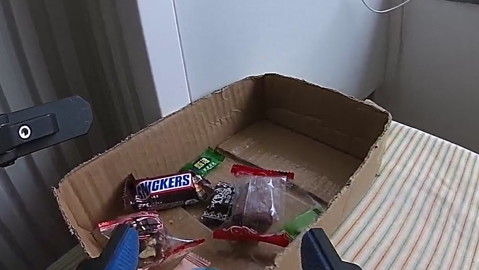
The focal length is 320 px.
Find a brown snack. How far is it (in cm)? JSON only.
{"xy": [182, 189], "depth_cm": 26.7}
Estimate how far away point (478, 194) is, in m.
0.230
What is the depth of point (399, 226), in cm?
22.8
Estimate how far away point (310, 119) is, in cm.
33.0
